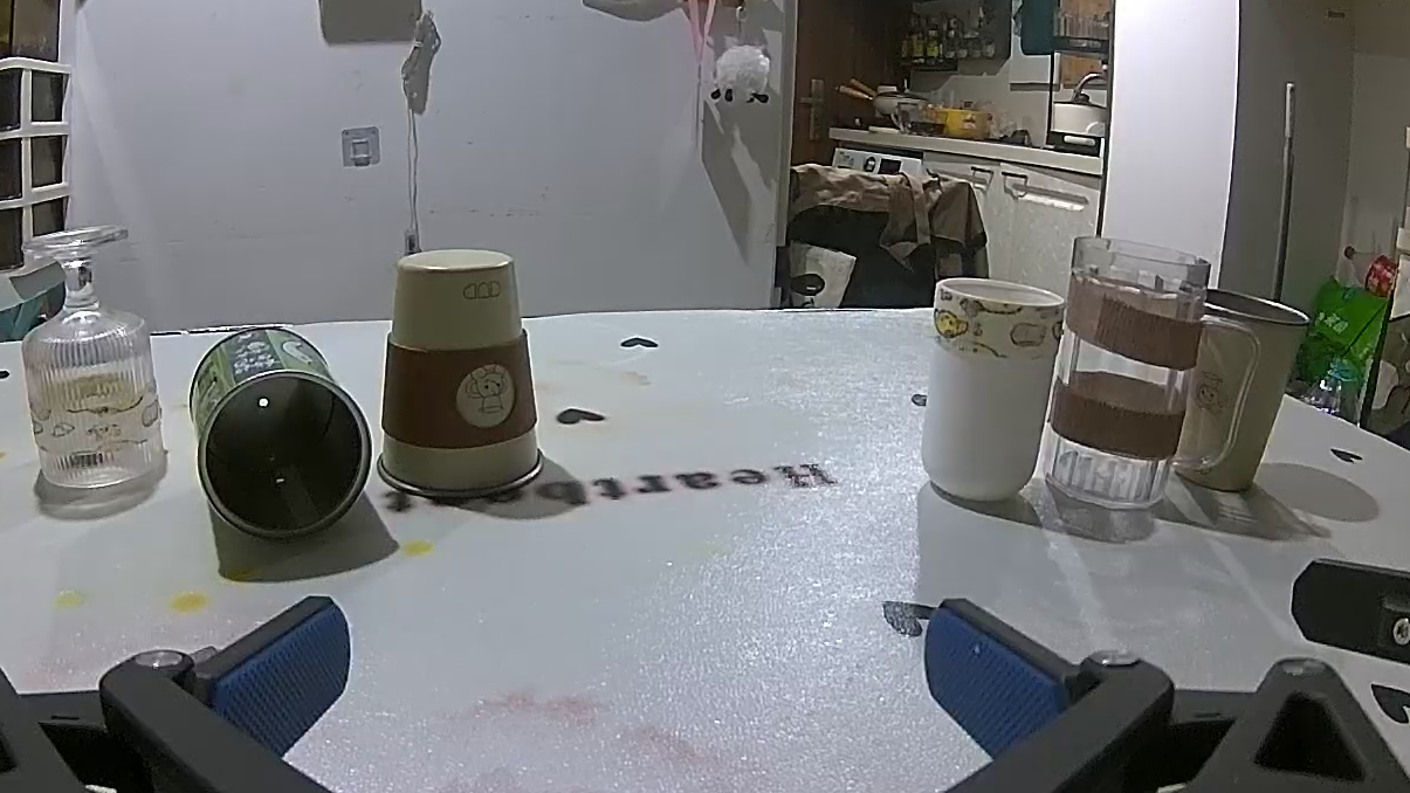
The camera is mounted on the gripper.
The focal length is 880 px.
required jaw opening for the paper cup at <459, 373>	6.8 cm
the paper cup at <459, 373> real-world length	11.3 cm
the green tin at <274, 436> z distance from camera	33.4 cm
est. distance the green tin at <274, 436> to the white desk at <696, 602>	18.0 cm
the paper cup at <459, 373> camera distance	38.4 cm
